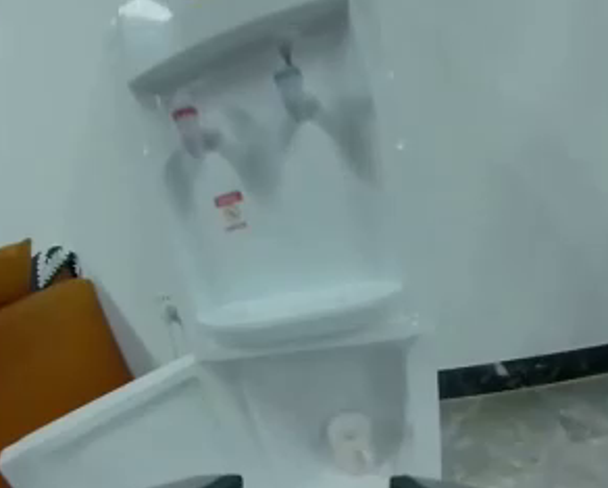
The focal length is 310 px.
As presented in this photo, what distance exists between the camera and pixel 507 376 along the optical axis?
2.180 ft

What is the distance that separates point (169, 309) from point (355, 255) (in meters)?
0.665

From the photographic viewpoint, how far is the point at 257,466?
415 millimetres

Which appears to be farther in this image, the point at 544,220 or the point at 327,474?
the point at 544,220

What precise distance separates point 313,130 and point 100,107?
729 mm

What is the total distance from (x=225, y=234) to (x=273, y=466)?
0.386 meters

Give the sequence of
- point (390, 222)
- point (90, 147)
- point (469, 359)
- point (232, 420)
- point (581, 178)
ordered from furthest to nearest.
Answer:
point (90, 147)
point (469, 359)
point (581, 178)
point (232, 420)
point (390, 222)

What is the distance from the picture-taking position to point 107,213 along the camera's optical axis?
31.74 inches

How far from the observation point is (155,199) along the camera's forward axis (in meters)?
0.358

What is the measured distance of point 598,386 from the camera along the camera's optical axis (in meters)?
0.566

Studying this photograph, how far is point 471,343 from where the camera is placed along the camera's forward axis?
0.669 meters

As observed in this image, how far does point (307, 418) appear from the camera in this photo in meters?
0.514

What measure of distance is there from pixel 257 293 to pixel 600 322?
82.1 centimetres

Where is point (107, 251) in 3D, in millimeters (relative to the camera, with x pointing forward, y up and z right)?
(830, 0, -562)

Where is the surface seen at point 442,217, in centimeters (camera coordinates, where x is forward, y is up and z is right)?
(64.6, 6.3, 29.1)

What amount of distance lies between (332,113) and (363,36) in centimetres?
7.9

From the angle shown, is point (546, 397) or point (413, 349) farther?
point (546, 397)

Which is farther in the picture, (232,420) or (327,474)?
(327,474)

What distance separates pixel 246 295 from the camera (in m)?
0.369

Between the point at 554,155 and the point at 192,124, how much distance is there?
2.249 feet

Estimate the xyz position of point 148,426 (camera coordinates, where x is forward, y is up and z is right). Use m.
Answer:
(0.333, -0.224, -0.204)

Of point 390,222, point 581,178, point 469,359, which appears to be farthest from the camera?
point 469,359

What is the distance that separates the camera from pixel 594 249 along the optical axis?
571mm
